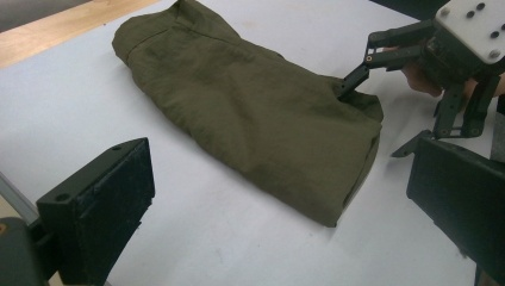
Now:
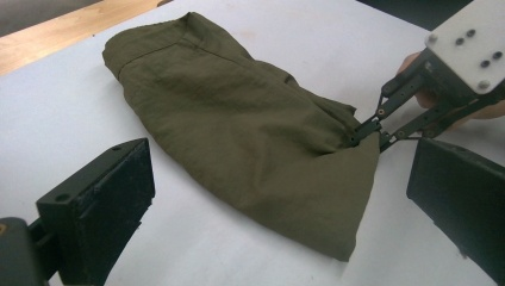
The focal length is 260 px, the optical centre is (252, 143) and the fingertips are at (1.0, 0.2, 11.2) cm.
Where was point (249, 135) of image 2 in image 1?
[247, 105]
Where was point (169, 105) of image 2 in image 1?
[174, 82]
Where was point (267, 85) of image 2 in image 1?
[255, 58]
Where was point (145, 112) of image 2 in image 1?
[154, 89]
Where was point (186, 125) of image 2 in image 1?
[191, 99]
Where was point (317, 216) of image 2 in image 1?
[309, 181]
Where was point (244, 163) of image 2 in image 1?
[244, 130]
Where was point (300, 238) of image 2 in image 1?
[294, 202]
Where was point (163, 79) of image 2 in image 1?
[165, 61]
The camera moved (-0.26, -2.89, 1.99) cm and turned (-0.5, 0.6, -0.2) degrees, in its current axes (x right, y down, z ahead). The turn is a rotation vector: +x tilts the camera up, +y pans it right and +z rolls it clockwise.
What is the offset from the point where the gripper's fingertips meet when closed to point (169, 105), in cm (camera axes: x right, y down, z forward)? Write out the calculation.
Same point in image 1: (174, 82)
Lens distortion: small
With the camera's turn undone = (174, 82) rotated by (0.5, -0.6, 0.2) degrees = (171, 79)
Shift in y = 79 − 105 = -26 px
Pixels from centre = 79 − 143 = -64 px
Depth = (focal length × move down − pixels from centre × move ahead) / shift = (260 × (-2.89) − (-64) × 1.99) / (-26) = (-751.4 − (-127.36)) / (-26) = -624.04 / (-26) = 24.0 cm
Right of the camera = (x − centre x) × depth / focal length = (169 − 252) × 24.0 / 260 = -7.7 cm
Down from the camera = (y − centre y) × depth / focal length = (105 − 143) × 24.0 / 260 = -3.5 cm
Offset = (right, down, depth) − fingertips = (-7.7, -3.5, 24.0) − (1.0, 0.2, 11.2) = (-8.7, -3.7, 12.8) cm
Would closing now pinch that exact spot? no
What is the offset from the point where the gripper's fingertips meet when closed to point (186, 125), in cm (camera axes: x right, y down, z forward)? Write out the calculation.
Same point in image 1: (191, 99)
Lens distortion: small
With the camera's turn undone = (191, 99) rotated by (0.5, -0.6, 0.2) degrees = (188, 96)
Shift in y = 96 − 125 = -29 px
Pixels from centre = 96 − 143 = -47 px
Depth = (focal length × move down − pixels from centre × move ahead) / shift = (260 × (-2.89) − (-47) × 1.99) / (-29) = (-751.4 − (-93.53)) / (-29) = -657.87 / (-29) = 22.7 cm
Right of the camera = (x − centre x) × depth / focal length = (186 − 252) × 22.7 / 260 = -5.8 cm
Down from the camera = (y − centre y) × depth / focal length = (125 − 143) × 22.7 / 260 = -1.6 cm
Offset = (right, down, depth) − fingertips = (-5.8, -1.6, 22.7) − (1.0, 0.2, 11.2) = (-6.8, -1.8, 11.5) cm
Would closing now pinch that exact spot? no
